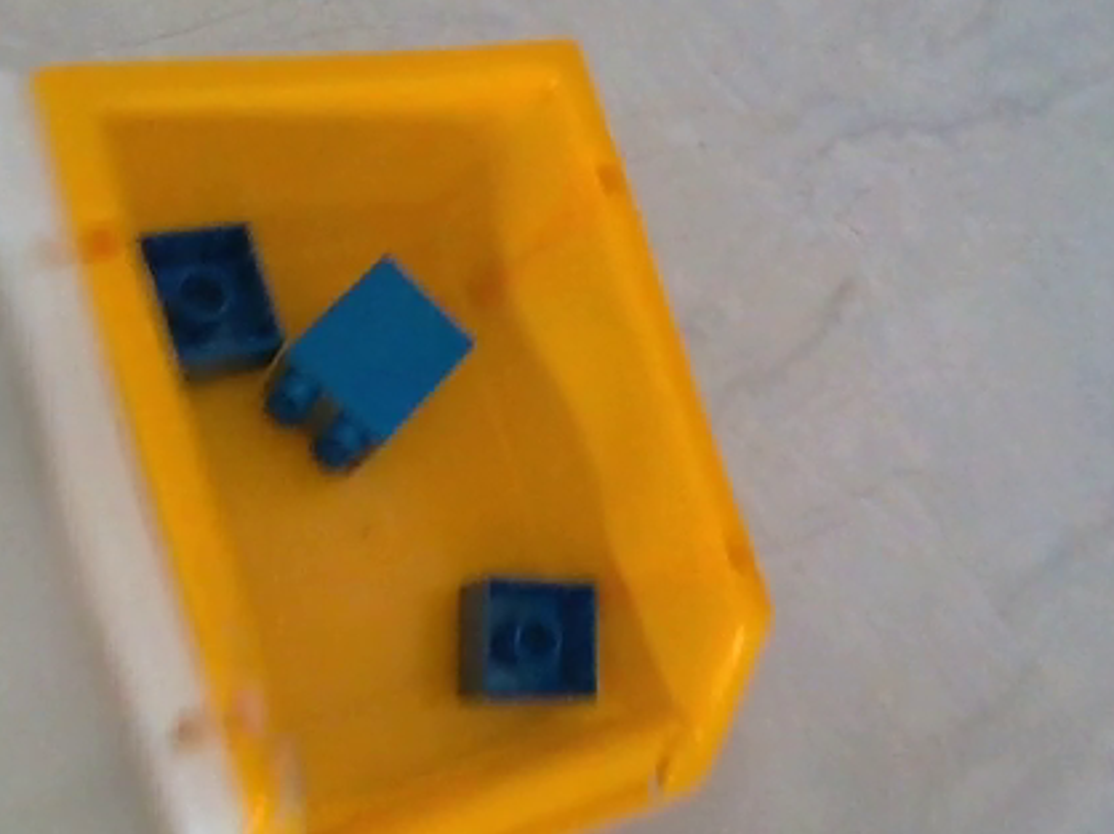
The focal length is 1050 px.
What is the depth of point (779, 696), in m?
0.32
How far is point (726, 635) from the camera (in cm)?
23.5
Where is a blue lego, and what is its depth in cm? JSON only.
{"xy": [363, 369], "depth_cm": 25.1}
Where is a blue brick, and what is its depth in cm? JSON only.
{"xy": [529, 630], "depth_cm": 27.1}
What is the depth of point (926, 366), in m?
0.37
